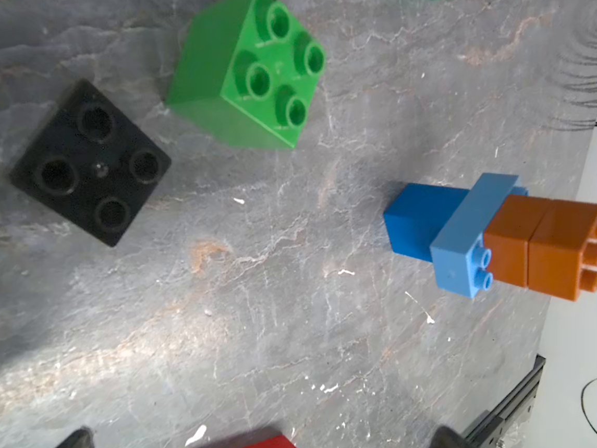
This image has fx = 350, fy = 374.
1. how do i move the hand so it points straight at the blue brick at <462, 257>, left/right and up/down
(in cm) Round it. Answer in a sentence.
10 centimetres to the right and 0 centimetres up should do it.
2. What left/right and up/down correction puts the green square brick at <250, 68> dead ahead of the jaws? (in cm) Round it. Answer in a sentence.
That's 0 centimetres to the left and 9 centimetres up.
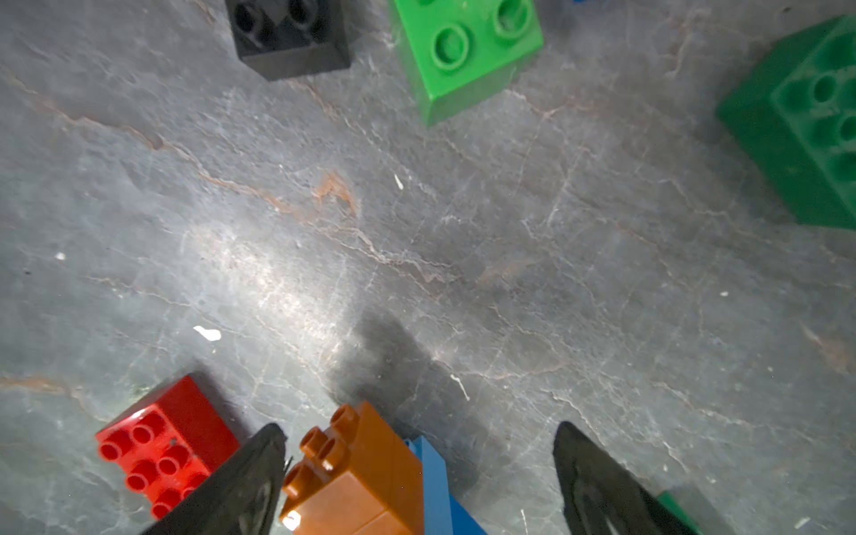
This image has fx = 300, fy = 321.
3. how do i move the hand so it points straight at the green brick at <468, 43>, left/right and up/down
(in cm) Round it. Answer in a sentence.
1 centimetre to the right and 10 centimetres up should do it.
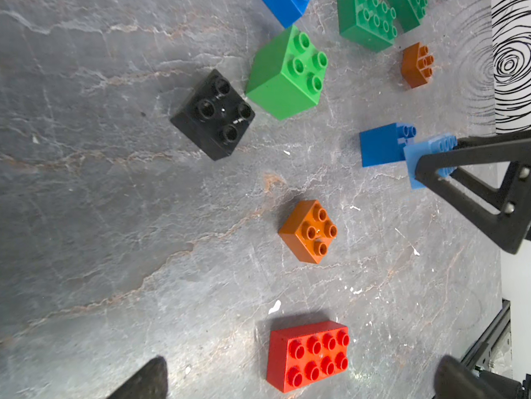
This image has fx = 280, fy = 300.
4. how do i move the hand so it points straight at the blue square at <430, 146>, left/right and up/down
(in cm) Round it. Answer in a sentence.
10 centimetres to the right and 3 centimetres up should do it.
